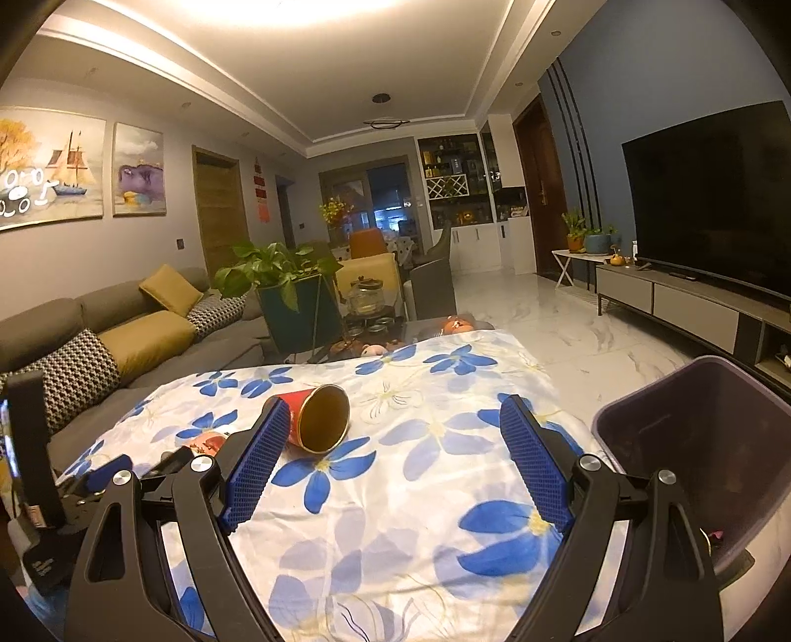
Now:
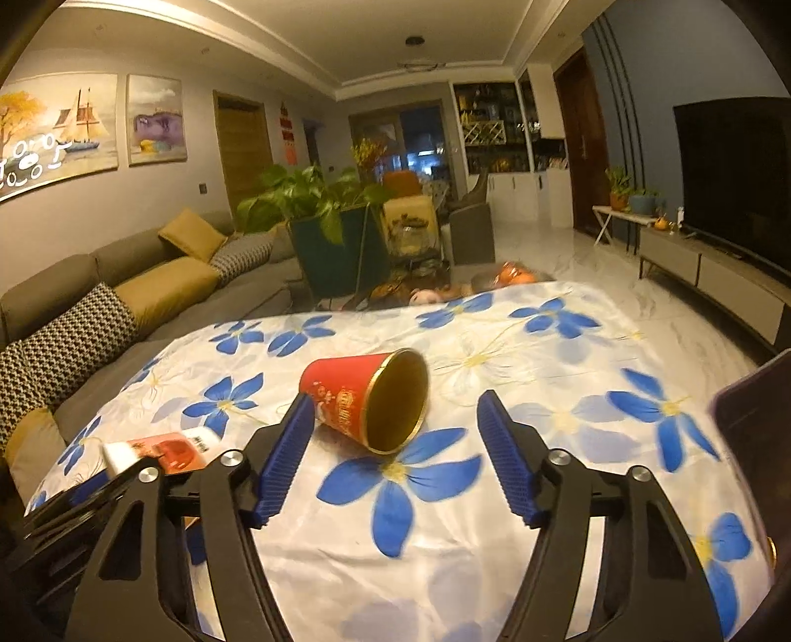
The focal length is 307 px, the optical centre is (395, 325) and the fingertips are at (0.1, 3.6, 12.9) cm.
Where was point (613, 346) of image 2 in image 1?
[500, 378]
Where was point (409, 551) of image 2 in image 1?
[324, 510]
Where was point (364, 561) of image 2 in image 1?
[297, 517]
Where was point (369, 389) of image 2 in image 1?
[301, 410]
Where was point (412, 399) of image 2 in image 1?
[335, 419]
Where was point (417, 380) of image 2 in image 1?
[339, 407]
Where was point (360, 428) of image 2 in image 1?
[297, 434]
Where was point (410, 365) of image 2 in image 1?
[332, 396]
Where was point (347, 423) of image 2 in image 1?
[290, 431]
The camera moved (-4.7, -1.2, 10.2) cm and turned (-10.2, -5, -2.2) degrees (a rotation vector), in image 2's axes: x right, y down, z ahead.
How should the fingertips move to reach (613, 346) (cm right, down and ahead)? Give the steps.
Same point in image 1: (500, 378)
Lens distortion: too large to triangulate
Estimated depth ≈ 22.1 cm
Right of the camera ≈ 19.3 cm
Down from the camera ≈ 1.9 cm
Offset = (right, down, depth) - fingertips = (19.3, 1.9, 22.1) - (0.1, 3.6, 12.9) = (19.2, -1.7, 9.2) cm
Would closing now pinch that exact spot? no
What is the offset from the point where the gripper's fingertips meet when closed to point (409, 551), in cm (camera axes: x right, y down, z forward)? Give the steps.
Same point in image 1: (324, 510)
Lens distortion: too large to triangulate
Estimated depth ≈ 11.5 cm
Right of the camera ≈ 0.7 cm
Down from the camera ≈ 10.7 cm
Offset = (right, down, depth) - fingertips = (0.7, 10.7, 11.5) - (0.1, 3.6, 12.9) = (0.6, 7.1, -1.4) cm
Would closing now pinch that exact spot? no
